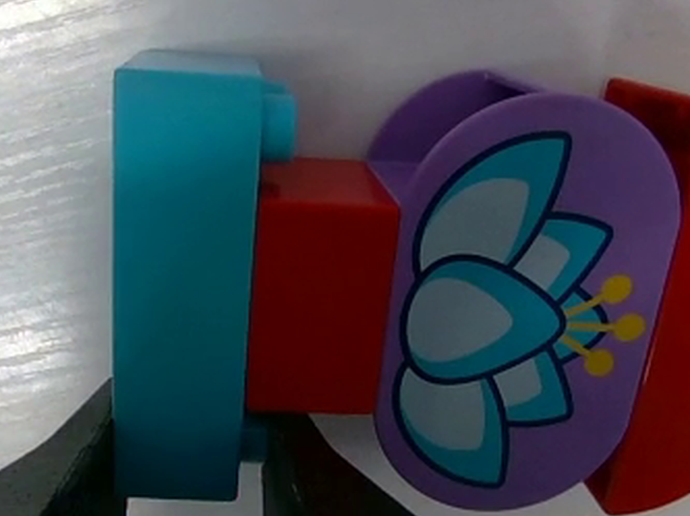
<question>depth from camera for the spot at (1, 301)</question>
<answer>0.138 meters</answer>
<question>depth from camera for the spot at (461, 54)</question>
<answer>0.138 meters</answer>
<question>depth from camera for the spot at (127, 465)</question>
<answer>0.114 meters</answer>
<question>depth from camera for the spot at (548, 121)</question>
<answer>0.107 meters</answer>
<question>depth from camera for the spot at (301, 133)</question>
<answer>0.138 meters</answer>
